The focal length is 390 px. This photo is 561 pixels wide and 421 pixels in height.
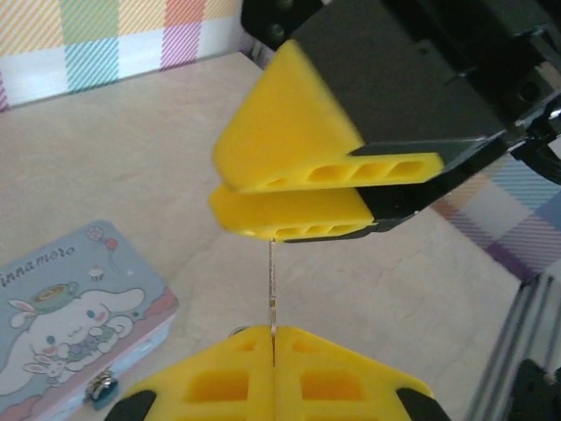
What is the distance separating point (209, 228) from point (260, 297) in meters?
0.116

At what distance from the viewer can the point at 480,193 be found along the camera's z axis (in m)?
0.714

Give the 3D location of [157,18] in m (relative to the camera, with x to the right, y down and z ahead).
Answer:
(-0.205, -0.320, 0.624)

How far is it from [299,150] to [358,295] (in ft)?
1.516

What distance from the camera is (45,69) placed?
535 millimetres

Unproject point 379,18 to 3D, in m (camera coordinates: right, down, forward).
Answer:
(0.028, -0.054, 0.107)

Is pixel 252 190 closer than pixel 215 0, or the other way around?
pixel 252 190

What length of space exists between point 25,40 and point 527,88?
23.20 inches

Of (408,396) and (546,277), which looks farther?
(546,277)

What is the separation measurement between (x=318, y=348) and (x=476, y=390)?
52.6cm

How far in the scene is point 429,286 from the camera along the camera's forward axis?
58.5 cm

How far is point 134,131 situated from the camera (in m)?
0.582

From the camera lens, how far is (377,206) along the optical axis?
156 mm

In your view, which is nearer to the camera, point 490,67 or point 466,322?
point 490,67

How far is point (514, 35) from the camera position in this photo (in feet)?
0.335

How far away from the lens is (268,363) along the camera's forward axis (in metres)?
0.073

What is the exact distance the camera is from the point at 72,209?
0.467 metres
